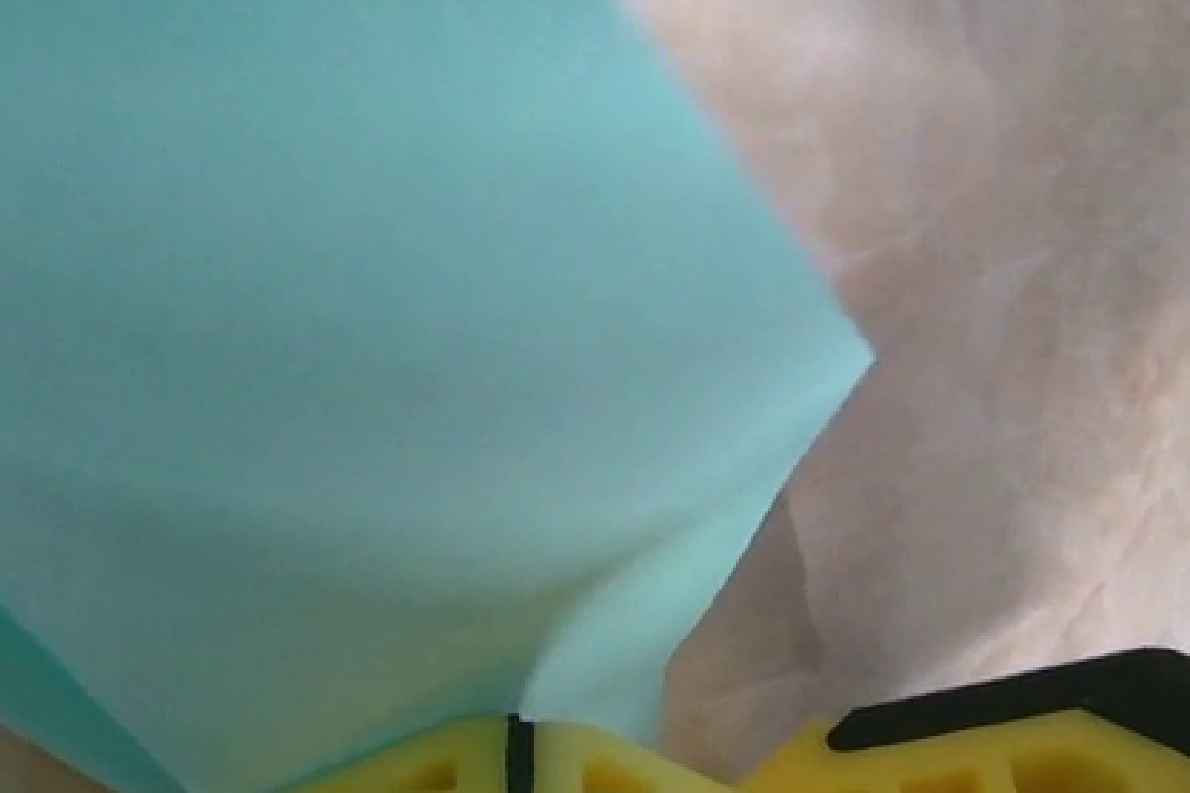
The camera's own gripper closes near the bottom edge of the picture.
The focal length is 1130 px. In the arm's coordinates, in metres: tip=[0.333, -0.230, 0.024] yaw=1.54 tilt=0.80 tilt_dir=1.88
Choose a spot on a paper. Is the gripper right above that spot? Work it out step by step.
Paper: at (189, 192)
Going straight down, the gripper lands at: (448, 738)
Error right in the image ≈ -0.026 m
Error up in the image ≈ 0.049 m
Image right, in the arm's axes = (cos(yaw), sin(yaw)) = (cos(1.54), sin(1.54)) = (0.031, 1.000)
Image up, in the arm's axes = (-sin(yaw), cos(yaw)) = (-1.000, 0.031)
Move = error right × image right + error up × image up = -0.026 × (0.031, 1.000) + 0.049 × (-1.000, 0.031) = (-0.050, -0.024) m
Goal = tip + move = (0.333, -0.230) + (-0.050, -0.024) = (0.283, -0.254) m
Length of the move = √((-0.050)² + (-0.024)²) = 0.055 m
Lined up (within 0.02 m)? 0.055 ≥ 0.02, so no
